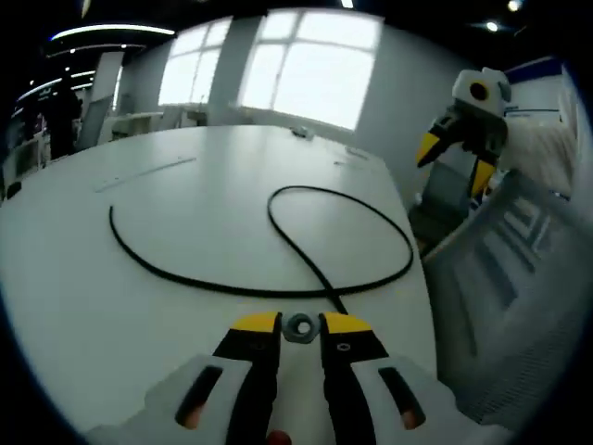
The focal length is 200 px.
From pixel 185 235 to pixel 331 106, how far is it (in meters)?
2.37

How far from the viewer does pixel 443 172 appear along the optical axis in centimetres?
111.0

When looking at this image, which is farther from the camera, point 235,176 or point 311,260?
point 235,176

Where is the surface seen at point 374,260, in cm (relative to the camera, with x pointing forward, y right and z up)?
(25.8, 10.5, -5.0)

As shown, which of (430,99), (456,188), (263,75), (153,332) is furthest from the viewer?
(263,75)

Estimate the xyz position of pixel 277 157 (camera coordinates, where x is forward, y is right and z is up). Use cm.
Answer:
(65.0, -7.6, 23.3)

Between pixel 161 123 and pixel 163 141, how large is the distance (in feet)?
4.44

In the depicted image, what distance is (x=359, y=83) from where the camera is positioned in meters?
1.78

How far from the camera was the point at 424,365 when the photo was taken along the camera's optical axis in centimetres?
12.1

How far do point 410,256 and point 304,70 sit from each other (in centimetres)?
253.8

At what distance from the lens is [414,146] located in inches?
72.92

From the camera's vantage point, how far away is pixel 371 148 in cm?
206.6

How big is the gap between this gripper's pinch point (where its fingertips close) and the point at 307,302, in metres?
0.06

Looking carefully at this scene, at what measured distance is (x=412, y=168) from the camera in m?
1.98

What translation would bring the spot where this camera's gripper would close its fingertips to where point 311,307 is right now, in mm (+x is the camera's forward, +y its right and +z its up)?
(55, 8, -18)

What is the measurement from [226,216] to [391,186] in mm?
652

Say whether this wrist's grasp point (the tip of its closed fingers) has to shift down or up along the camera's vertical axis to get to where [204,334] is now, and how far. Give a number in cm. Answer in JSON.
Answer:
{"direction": "down", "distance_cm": 2.6}

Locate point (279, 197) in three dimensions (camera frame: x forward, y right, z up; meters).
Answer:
(0.358, -0.037, 0.049)

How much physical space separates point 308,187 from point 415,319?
1.105 feet

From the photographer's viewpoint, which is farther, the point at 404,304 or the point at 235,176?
the point at 235,176

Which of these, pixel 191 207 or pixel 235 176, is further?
pixel 235 176

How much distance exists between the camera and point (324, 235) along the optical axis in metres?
0.28

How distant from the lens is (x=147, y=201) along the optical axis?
24.4 cm

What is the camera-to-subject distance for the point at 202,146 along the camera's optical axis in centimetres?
60.3

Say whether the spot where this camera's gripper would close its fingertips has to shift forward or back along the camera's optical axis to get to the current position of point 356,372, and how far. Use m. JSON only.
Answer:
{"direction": "back", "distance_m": 0.065}

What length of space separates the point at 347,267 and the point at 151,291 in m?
0.22

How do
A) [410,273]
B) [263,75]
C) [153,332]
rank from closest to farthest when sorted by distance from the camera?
1. [153,332]
2. [410,273]
3. [263,75]
